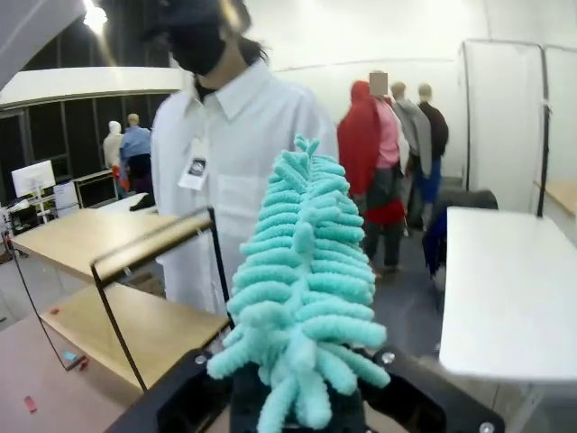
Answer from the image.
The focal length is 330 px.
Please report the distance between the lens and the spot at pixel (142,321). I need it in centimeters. 52.6 centimeters
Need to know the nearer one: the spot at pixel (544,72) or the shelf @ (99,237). the shelf @ (99,237)
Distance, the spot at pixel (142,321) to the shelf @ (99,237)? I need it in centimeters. 18.3 centimeters
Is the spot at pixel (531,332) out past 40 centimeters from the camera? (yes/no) yes
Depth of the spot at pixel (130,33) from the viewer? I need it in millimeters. 5334 millimeters
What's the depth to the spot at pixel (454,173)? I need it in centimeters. 502.2 centimeters
